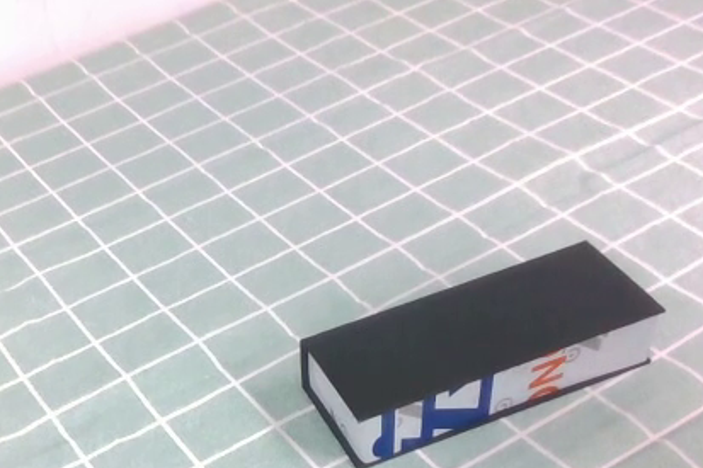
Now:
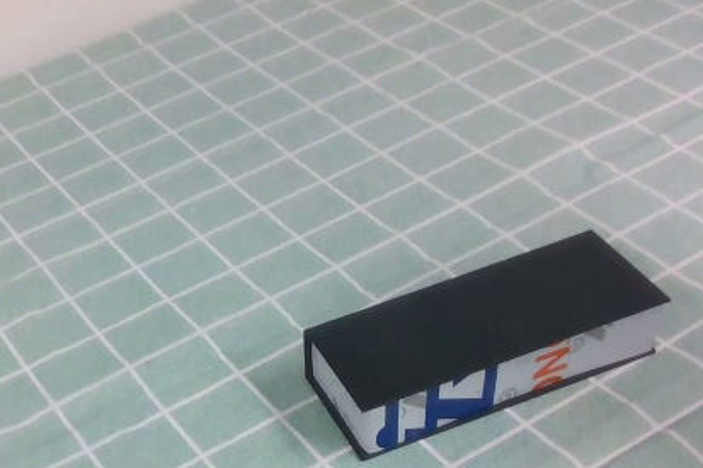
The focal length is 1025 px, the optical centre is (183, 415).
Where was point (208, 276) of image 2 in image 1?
[205, 285]
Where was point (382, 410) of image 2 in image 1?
[378, 420]
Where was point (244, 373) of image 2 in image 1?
[240, 383]
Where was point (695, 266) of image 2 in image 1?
[690, 276]
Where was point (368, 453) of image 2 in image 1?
[364, 463]
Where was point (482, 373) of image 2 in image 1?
[478, 383]
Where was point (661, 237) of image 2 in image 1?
[656, 247]
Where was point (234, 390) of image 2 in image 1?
[230, 400]
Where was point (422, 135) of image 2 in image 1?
[418, 145]
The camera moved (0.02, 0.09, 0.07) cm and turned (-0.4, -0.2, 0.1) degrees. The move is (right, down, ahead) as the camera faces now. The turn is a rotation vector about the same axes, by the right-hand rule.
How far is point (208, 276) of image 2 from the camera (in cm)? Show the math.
Same point in image 1: (205, 285)
Lens distortion: small
With the camera's turn undone = (205, 285) rotated by (0.4, 0.2, -0.1) degrees = (208, 278)
Shift in y = 278 − 276 = 2 px, too small to triangulate
Depth by eye ≈ 58.8 cm
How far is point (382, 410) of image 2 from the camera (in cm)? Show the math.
Same point in image 1: (378, 420)
Lens distortion: small
With the camera's turn undone = (378, 420) rotated by (0.4, 0.2, -0.1) degrees = (382, 413)
Shift in y = 413 − 410 = 3 px, too small to triangulate
Depth by eye ≈ 47.2 cm
